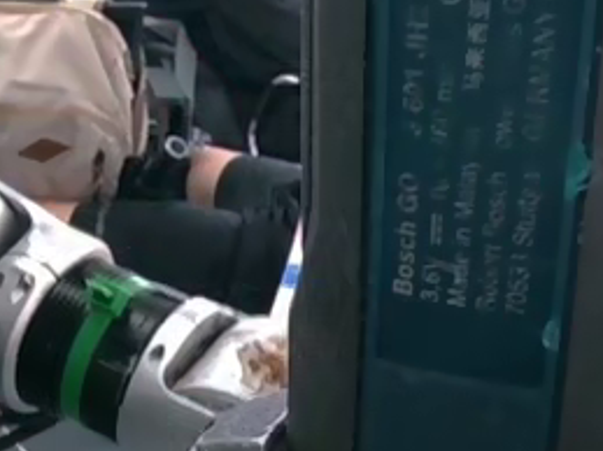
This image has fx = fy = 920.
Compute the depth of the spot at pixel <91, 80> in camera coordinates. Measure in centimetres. around 132.3 centimeters
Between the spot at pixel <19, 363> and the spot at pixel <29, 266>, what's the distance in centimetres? around 3.2 centimeters
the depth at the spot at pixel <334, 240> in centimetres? around 6.7 centimeters
